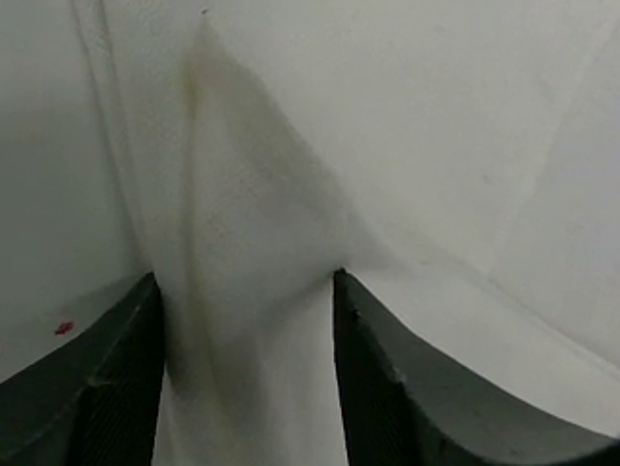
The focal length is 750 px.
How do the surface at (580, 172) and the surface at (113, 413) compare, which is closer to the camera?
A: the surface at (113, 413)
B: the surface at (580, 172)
A
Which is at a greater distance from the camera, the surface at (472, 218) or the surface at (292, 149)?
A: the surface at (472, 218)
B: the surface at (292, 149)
A
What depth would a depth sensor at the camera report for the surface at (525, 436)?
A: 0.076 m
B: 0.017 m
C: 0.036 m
A
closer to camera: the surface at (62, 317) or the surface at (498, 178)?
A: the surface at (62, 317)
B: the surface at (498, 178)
A
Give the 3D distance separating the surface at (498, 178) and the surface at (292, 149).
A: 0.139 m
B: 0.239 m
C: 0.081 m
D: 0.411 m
C
